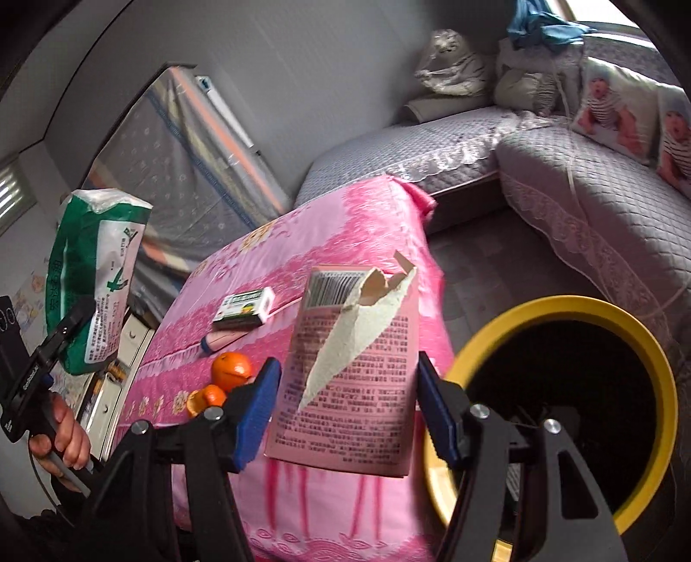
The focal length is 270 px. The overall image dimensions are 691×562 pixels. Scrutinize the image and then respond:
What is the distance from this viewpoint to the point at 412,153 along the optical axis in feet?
3.18

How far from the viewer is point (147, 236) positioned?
5.037 feet

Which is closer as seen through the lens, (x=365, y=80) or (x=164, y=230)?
(x=365, y=80)

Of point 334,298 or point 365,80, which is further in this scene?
point 365,80

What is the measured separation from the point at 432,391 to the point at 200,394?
0.32 metres

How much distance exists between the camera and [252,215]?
1.51 meters

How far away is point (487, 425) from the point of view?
6.4 centimetres

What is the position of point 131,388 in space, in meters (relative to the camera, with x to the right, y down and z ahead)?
(-0.558, 0.247, 0.492)

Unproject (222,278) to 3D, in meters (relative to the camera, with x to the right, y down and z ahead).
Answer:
(-0.307, -0.038, 0.613)

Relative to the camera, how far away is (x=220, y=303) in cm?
52.5

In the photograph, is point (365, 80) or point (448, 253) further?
point (365, 80)

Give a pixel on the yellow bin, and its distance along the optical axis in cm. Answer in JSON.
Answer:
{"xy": [562, 311], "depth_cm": 20.8}

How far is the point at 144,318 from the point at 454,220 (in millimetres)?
2747

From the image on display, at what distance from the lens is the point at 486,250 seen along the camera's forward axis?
1001 mm

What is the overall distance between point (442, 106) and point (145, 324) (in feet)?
10.31

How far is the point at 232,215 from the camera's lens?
149.7 cm

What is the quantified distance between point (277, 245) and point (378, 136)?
130.0 cm

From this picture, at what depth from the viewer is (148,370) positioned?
50.3cm
